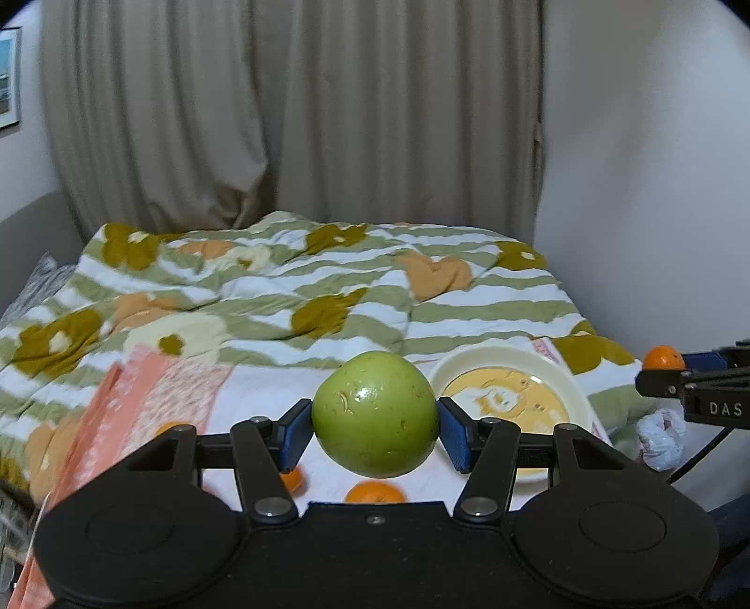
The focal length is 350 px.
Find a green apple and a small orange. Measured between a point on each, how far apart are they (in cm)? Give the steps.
Green apple: pixel (373, 411), depth ≈ 12.5 cm
Small orange: pixel (373, 491), depth ≈ 27.6 cm
Offset in the image plane ≈ 11.0 cm
Depth offset = 27.6 - 12.5 = 15.1 cm
Total distance = √(offset in the image plane² + depth offset²) = √(11.0² + 15.1²) = 18.7 cm
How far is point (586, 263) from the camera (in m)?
1.02
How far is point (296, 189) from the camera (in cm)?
135.4
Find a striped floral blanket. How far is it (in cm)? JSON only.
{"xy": [287, 290], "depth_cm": 93.1}
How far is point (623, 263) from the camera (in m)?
0.83
